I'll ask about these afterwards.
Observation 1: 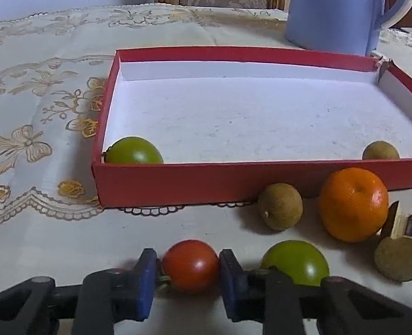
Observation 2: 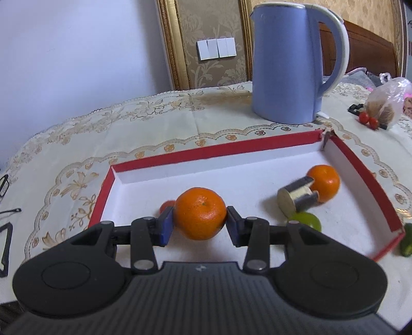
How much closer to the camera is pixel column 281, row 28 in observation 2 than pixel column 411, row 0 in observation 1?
12.5 centimeters
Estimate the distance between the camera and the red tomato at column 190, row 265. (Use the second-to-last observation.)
around 13.5 centimeters
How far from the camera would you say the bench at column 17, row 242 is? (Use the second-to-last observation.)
around 16.9 centimeters
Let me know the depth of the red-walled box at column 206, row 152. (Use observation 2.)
around 24.4 centimeters
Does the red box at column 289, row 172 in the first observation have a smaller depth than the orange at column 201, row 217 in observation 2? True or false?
false
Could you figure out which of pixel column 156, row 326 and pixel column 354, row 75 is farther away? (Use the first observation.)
pixel column 354, row 75
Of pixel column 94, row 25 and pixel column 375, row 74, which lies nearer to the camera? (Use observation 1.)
pixel column 375, row 74
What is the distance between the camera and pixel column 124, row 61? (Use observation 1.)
around 32.2 centimeters
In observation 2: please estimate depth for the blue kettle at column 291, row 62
around 26.5 centimeters
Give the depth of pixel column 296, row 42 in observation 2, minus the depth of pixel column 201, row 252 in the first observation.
10.4 centimeters
